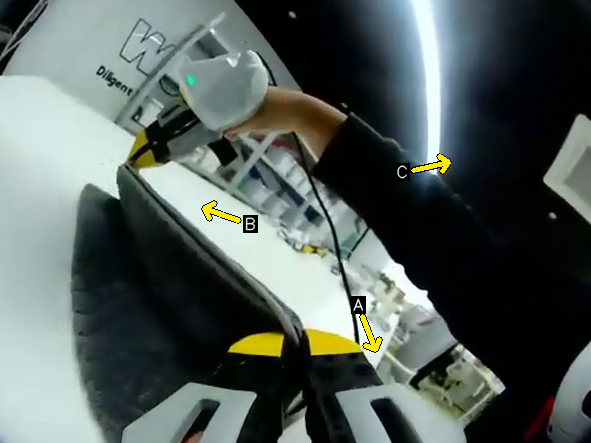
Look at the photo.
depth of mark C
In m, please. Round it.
2.87 m
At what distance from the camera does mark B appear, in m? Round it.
0.65 m
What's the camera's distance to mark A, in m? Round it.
0.49 m
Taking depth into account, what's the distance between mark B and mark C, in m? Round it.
3.49 m
